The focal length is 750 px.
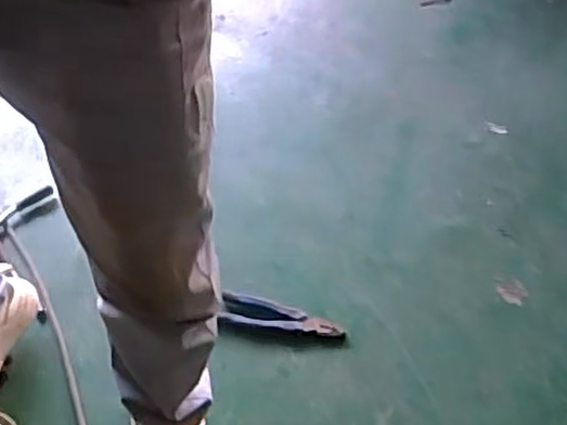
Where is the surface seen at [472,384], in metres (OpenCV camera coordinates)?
(0.268, 0.246, 1.069)

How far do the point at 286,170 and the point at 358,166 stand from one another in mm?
127

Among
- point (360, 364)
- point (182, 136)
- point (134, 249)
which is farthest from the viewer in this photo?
point (360, 364)

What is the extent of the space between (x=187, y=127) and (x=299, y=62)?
104.9 cm

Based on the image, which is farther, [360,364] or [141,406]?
[360,364]

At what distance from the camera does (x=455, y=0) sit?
1.600 m

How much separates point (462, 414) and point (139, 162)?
0.689 metres

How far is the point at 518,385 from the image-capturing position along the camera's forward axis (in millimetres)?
1067

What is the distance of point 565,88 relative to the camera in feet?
4.682

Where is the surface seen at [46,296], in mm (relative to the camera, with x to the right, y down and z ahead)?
(-373, 132, 1155)

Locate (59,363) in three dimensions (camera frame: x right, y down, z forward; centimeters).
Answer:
(-33.3, 22.4, 108.7)

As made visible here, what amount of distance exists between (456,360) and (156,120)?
724 millimetres

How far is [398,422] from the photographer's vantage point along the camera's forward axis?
1.020 metres

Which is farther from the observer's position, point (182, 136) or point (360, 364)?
point (360, 364)

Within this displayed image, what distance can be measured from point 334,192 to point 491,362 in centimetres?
39.3

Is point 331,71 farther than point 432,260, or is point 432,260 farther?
point 331,71

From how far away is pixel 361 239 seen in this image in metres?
1.228

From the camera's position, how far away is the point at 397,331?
1113 mm

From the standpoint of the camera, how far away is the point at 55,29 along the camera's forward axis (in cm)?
45.9

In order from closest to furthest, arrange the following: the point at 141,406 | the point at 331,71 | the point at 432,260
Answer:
the point at 141,406, the point at 432,260, the point at 331,71

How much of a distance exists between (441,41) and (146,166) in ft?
3.684

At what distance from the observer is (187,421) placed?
2.886ft

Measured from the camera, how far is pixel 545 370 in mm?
1077
